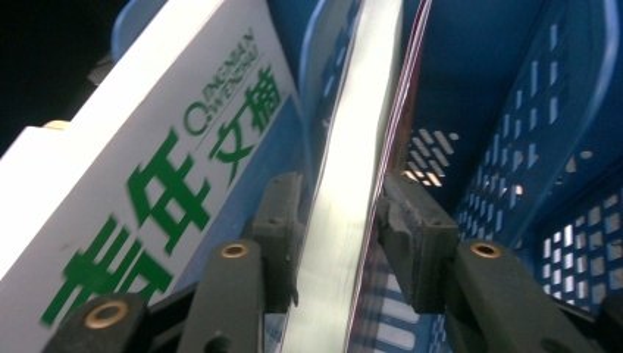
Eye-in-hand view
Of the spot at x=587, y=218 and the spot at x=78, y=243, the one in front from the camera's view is the spot at x=78, y=243.
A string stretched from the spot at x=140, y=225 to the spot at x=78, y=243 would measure 2.4cm.
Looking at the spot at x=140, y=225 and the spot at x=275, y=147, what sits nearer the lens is the spot at x=140, y=225.
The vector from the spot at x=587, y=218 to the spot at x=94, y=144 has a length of 30.2cm.
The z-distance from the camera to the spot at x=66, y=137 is 11.3cm.
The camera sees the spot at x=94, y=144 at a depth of 11.0cm.
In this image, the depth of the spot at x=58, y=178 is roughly 10.5cm.
